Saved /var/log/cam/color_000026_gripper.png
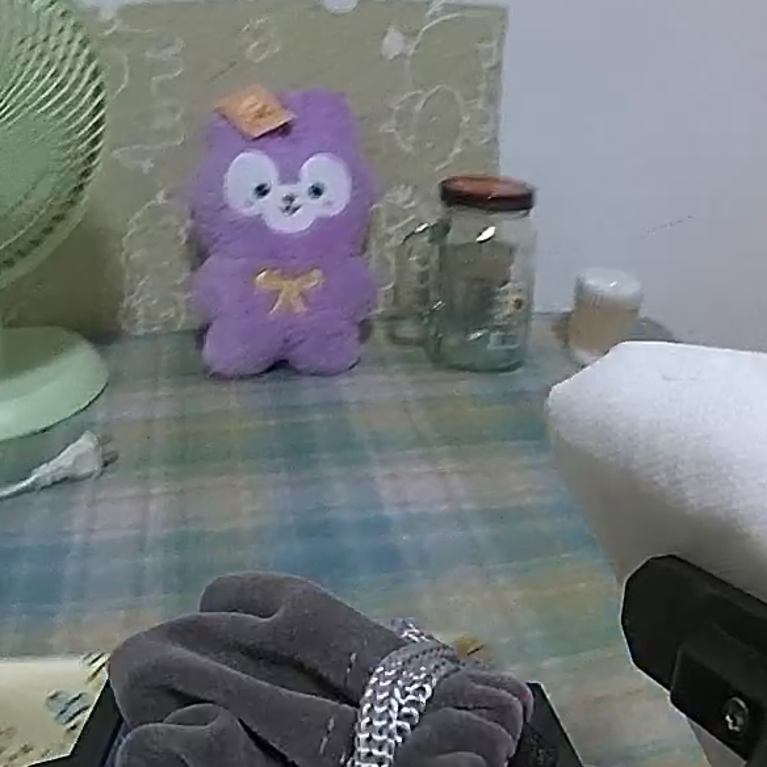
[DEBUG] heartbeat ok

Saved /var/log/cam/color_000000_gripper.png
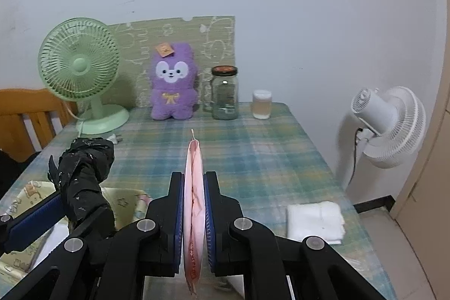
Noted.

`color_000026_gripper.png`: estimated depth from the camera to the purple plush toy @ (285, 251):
57 cm
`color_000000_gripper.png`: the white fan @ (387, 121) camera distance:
55 cm
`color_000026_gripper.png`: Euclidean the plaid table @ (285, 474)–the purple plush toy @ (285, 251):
18 cm
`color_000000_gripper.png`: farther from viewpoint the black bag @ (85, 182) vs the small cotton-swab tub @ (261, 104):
The small cotton-swab tub
